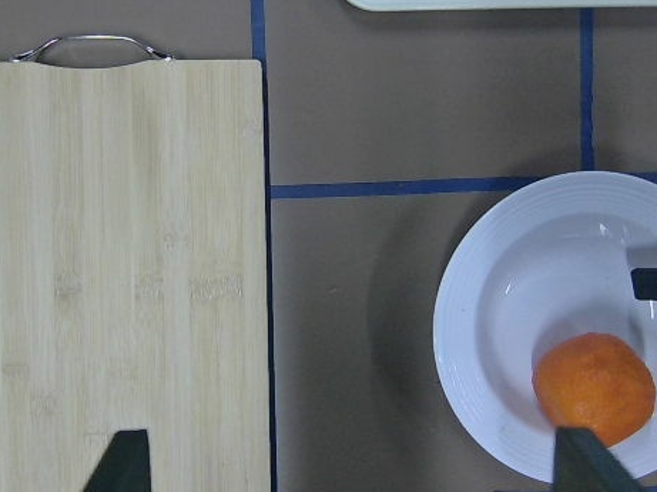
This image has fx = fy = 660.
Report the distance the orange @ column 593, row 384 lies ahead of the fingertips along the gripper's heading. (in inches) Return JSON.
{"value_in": 10.3}

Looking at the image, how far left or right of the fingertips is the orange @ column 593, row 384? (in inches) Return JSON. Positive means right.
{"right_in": 7.2}

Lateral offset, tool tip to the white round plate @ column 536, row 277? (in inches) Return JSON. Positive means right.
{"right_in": 6.5}

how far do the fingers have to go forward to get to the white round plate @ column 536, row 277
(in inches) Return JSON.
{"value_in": 12.7}

